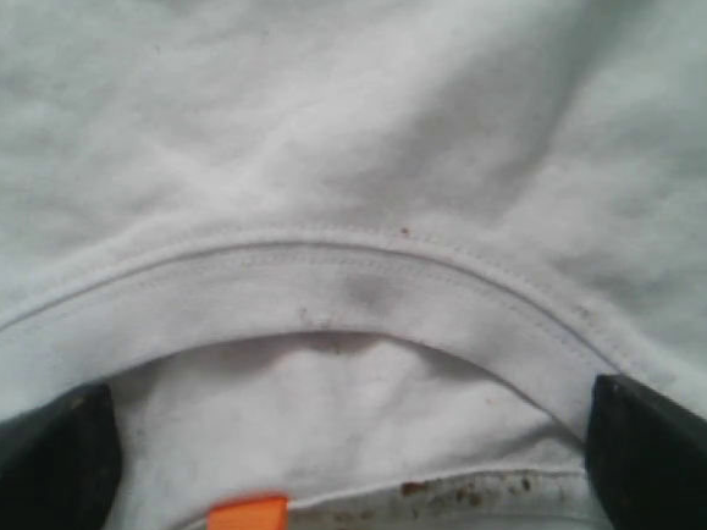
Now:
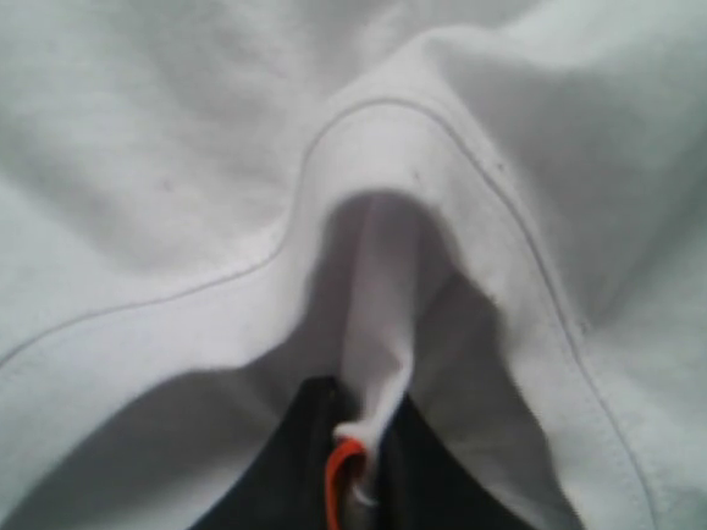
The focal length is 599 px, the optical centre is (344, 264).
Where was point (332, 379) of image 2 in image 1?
moved
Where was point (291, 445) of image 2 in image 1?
on the gripper
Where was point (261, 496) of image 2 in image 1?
on the gripper
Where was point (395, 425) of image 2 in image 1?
on the gripper
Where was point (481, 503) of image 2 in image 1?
on the gripper
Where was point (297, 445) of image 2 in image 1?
on the gripper
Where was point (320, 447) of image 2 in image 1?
on the gripper
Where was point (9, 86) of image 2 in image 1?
out of view
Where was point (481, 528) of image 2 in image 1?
on the gripper
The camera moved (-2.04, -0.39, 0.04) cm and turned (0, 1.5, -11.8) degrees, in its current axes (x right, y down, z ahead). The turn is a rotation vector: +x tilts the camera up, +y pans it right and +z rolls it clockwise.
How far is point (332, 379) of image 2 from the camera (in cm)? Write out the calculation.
In image 1: it moved, so can't triangulate
Estimated depth ≈ 11.6 cm
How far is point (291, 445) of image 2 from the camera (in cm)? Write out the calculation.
In image 1: it moves with the camera, so can't triangulate
Estimated depth ≈ 9.0 cm
